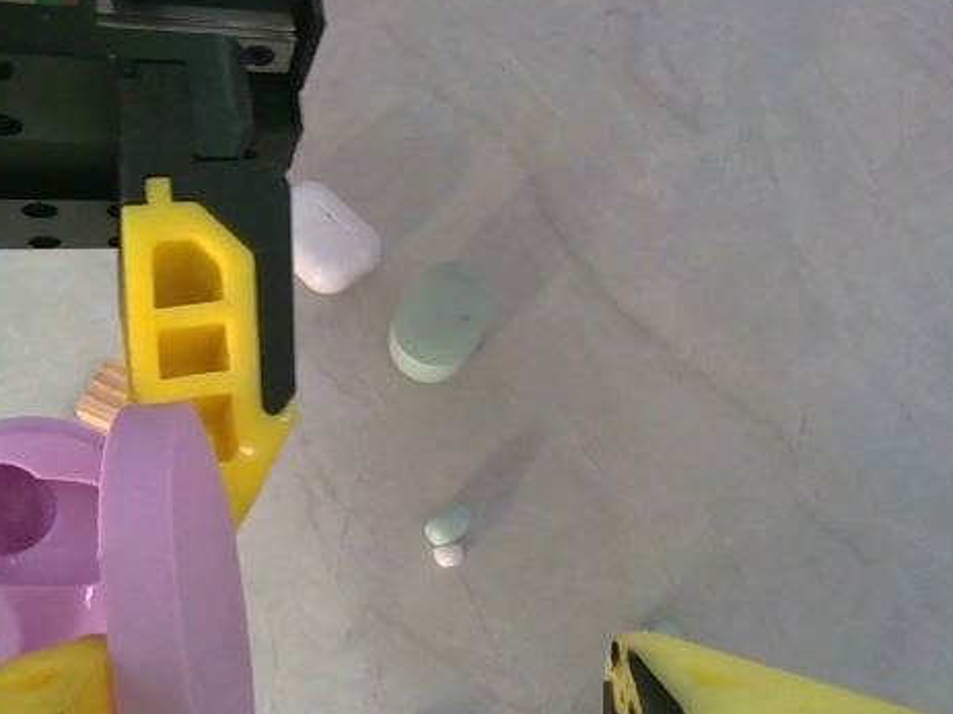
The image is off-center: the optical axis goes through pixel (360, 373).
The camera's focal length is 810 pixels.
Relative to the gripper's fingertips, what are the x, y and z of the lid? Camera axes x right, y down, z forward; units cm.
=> [-2.0, -0.8, -1.0]
